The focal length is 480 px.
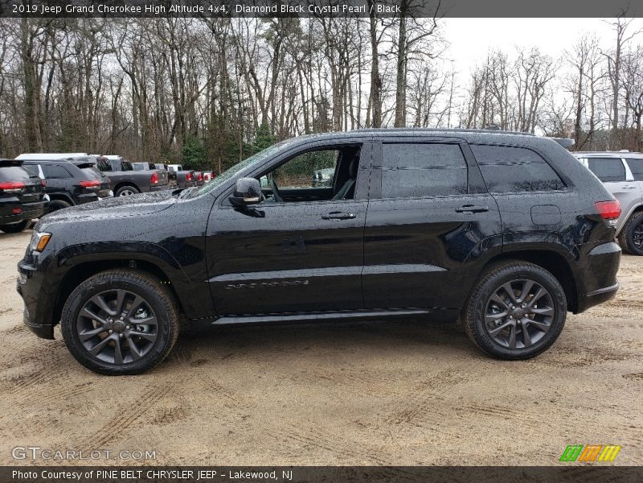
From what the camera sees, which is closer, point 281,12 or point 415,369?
point 415,369

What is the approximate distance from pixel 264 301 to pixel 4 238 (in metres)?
10.0

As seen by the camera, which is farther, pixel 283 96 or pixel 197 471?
pixel 283 96

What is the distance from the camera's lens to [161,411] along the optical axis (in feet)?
10.5

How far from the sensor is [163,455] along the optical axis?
2729mm

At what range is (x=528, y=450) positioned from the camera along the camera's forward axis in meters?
2.73

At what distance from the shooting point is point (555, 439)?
283 cm

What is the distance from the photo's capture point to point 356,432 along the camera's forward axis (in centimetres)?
293

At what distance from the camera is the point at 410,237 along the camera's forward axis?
12.5ft

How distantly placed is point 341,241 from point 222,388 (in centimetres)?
143

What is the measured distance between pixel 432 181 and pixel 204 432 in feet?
8.28

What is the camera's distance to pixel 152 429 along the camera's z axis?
9.83 feet

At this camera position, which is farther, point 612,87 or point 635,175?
point 612,87

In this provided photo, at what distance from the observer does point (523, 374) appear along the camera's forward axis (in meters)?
3.73

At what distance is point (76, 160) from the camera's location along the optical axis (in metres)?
14.7

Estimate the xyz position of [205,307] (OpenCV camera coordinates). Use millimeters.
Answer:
(-907, 518, 3742)

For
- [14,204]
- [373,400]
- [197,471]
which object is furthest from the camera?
[14,204]

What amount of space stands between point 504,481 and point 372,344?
78.8 inches

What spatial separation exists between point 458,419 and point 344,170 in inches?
98.1

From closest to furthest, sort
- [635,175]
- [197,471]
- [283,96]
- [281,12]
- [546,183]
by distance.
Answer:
[197,471] < [546,183] < [635,175] < [281,12] < [283,96]

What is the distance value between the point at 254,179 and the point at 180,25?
38.7 meters

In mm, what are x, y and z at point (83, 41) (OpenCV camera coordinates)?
(-18054, -15182, 36406)

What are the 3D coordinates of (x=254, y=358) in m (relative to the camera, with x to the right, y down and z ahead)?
(-0.57, 1.00, 4.09)
